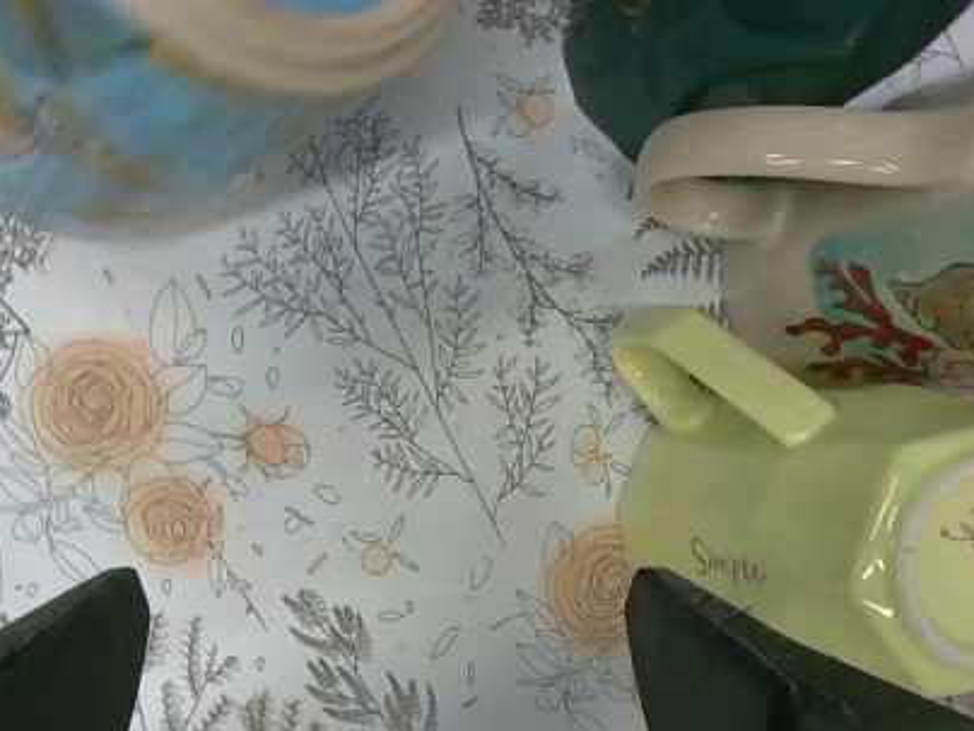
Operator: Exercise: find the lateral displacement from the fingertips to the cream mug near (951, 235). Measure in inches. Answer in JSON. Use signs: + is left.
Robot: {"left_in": -5.1}
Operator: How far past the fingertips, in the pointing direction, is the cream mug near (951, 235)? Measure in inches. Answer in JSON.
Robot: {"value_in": 3.8}
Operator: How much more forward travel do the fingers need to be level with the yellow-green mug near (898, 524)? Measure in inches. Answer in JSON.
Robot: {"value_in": 1.5}
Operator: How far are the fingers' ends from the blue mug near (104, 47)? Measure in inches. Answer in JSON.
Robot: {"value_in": 3.7}
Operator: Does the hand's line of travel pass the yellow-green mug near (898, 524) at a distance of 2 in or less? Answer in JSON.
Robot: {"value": false}
